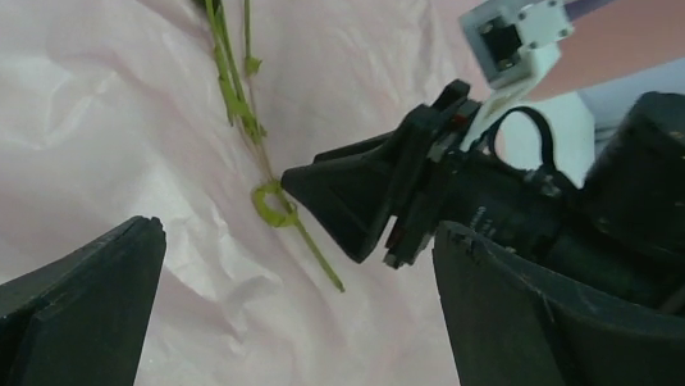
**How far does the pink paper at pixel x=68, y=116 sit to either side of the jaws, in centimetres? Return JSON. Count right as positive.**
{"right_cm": -12.1}

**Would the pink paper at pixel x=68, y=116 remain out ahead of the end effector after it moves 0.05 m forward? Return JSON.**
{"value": true}

